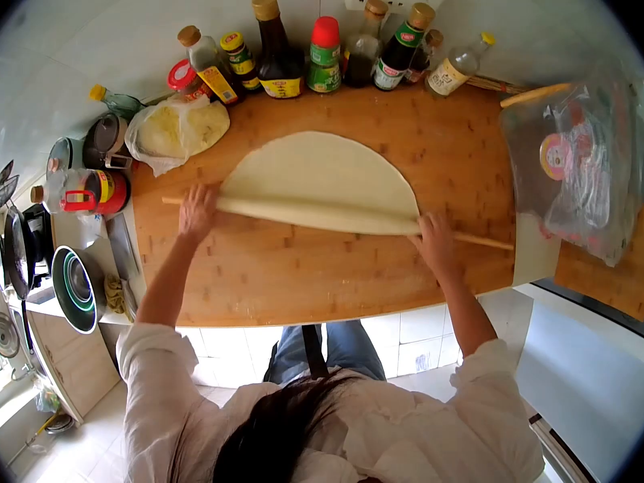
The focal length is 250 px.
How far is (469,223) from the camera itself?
510mm

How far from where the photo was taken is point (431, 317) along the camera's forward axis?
4.310 feet

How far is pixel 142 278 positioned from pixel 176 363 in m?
0.388

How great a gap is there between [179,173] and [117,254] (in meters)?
0.323

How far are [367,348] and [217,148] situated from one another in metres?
0.618

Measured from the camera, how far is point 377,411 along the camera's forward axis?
223 millimetres

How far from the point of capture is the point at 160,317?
312 millimetres

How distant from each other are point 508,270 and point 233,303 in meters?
0.710

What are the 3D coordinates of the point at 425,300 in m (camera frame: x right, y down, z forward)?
(0.248, 0.138, 0.541)

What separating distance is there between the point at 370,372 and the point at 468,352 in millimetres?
233

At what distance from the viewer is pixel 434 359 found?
1361 millimetres

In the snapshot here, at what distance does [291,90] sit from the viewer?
0.411 meters

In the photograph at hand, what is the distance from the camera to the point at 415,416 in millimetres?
207

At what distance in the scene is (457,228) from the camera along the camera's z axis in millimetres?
509

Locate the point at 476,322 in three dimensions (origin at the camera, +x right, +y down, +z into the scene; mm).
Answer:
(282, 144, 366)

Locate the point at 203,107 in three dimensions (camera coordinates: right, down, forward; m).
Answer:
(-0.235, -0.271, 0.400)

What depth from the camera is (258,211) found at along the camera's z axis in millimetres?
459
